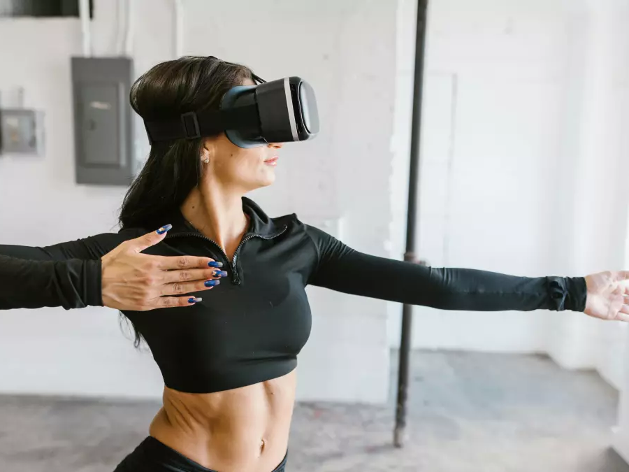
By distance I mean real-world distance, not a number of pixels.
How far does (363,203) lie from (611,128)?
1636 mm

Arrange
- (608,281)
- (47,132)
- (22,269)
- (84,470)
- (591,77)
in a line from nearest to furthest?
(22,269), (608,281), (84,470), (47,132), (591,77)

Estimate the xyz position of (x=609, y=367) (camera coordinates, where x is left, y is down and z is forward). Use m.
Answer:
(-1.70, 0.76, 3.07)

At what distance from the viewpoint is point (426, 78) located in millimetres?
3220

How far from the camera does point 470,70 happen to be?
3215 millimetres

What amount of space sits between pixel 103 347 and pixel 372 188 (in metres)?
1.55

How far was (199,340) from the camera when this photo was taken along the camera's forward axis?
1.10 m

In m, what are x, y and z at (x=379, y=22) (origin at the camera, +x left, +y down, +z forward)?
(-0.29, -0.97, 2.40)

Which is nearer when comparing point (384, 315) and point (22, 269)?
point (22, 269)

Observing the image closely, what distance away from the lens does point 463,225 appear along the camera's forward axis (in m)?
3.38

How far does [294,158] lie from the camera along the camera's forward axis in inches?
98.2

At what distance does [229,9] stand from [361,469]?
82.4 inches

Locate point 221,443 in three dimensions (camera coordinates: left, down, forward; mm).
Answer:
(203, 456, 1161)

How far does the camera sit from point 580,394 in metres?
2.86

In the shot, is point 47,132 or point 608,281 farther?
point 47,132

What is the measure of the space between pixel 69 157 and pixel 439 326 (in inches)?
95.5

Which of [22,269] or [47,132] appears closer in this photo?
[22,269]

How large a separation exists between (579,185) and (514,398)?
134cm

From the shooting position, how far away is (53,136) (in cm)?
252

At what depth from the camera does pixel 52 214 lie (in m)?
2.57

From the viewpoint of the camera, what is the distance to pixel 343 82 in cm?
245

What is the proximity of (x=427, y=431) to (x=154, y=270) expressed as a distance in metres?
1.95

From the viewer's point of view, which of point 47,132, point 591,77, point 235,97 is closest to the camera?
point 235,97
